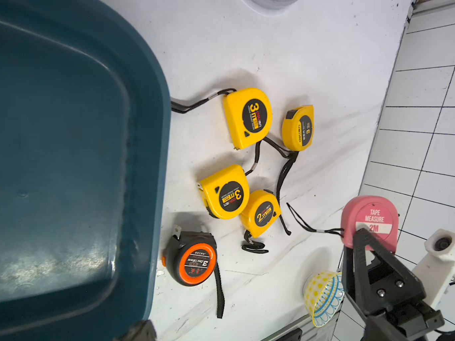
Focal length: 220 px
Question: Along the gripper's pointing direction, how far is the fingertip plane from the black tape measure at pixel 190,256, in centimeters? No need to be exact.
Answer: ~13 cm.

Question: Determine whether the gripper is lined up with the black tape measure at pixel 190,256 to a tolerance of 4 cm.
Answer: Nope.

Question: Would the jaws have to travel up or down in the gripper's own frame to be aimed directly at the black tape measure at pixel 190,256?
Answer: Down.

